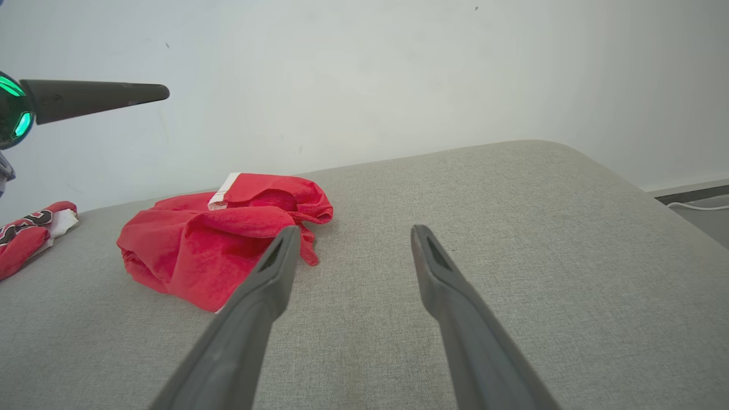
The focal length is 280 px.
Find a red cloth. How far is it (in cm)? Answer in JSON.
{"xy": [193, 246], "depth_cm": 22.5}
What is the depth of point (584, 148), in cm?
62.2
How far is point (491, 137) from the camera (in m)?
0.602
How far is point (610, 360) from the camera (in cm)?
17.4
